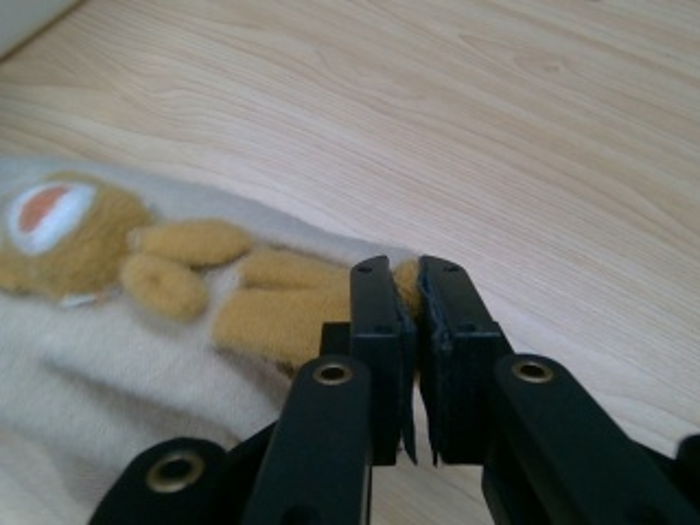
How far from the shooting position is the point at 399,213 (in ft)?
0.817

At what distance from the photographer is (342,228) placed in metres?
0.246

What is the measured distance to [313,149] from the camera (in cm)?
26.8

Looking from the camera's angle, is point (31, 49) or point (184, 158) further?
point (31, 49)

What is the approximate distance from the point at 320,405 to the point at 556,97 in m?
0.278

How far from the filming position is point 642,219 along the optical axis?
0.242 metres

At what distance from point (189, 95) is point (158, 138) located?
0.117 ft

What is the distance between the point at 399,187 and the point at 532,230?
0.073m

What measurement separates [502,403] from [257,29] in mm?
314

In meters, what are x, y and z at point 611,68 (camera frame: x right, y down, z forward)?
(0.162, -0.120, 0.288)

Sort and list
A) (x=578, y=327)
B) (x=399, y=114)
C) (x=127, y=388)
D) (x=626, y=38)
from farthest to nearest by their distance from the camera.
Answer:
(x=626, y=38), (x=399, y=114), (x=578, y=327), (x=127, y=388)

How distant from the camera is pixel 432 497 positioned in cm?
19.1

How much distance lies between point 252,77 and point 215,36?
47mm

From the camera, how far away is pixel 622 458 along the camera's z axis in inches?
2.07

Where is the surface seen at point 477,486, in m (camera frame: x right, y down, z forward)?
(0.052, 0.092, 0.192)

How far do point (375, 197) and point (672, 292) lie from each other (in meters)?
0.154

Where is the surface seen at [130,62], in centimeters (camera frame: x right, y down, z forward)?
(-13.9, -12.6, 30.3)

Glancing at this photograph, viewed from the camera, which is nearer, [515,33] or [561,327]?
[561,327]

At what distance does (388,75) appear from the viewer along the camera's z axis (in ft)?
0.959

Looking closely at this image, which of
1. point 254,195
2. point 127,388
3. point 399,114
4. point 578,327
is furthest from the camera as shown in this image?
point 399,114

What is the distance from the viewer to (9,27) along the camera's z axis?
30.6 cm

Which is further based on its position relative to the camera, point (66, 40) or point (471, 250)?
point (66, 40)

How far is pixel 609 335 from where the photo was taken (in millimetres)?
217
